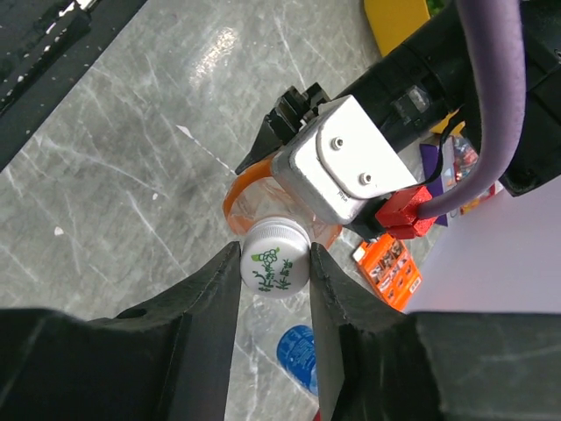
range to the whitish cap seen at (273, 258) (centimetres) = 14
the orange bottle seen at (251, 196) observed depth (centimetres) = 18
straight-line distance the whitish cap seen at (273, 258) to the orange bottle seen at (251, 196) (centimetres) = 5
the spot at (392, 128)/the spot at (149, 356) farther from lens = spot at (392, 128)
